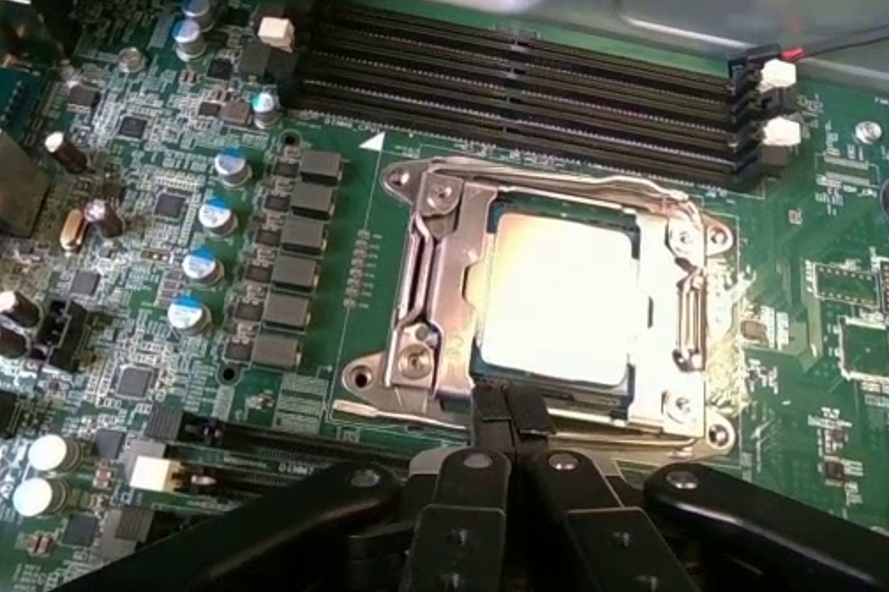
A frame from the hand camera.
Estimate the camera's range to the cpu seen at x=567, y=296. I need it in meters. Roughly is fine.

~0.18 meters.

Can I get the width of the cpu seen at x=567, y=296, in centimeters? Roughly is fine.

~4 centimeters.

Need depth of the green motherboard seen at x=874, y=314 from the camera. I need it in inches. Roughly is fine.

~8 inches.

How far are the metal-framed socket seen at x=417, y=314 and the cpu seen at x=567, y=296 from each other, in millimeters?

~39 millimeters.

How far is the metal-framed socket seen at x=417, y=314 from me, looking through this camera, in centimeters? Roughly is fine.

~18 centimeters.

